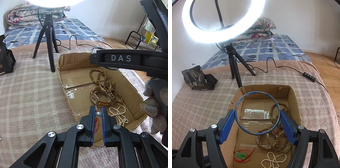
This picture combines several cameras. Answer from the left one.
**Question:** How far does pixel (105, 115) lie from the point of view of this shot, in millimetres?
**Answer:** I'd say 96 millimetres.

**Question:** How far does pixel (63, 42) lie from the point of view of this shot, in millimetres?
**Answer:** I'd say 469 millimetres.

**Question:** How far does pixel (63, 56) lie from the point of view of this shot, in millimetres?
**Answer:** I'd say 273 millimetres.

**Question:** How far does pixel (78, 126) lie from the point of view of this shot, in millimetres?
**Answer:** I'd say 80 millimetres.

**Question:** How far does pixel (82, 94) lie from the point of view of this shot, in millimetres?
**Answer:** I'd say 258 millimetres.

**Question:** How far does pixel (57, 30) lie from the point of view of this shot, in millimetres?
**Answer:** I'd say 668 millimetres.

